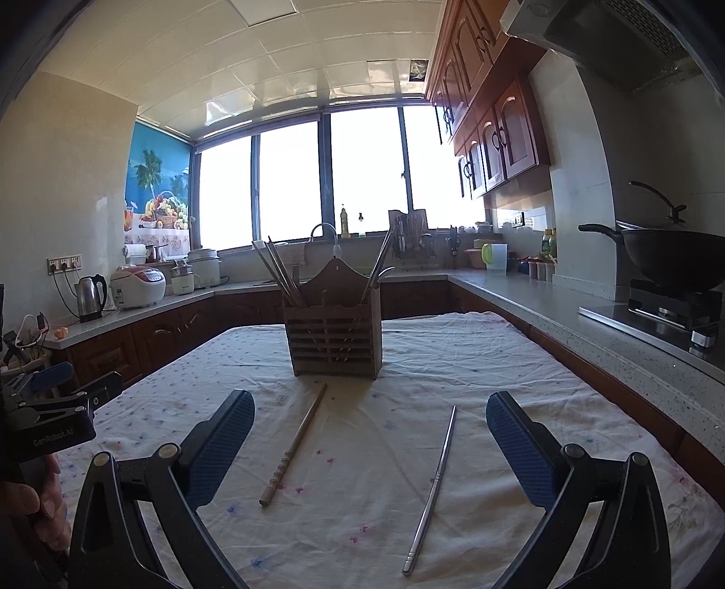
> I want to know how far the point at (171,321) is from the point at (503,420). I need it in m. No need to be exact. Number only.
1.6
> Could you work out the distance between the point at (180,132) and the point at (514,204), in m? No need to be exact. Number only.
3.0
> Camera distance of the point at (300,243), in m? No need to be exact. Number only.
2.0
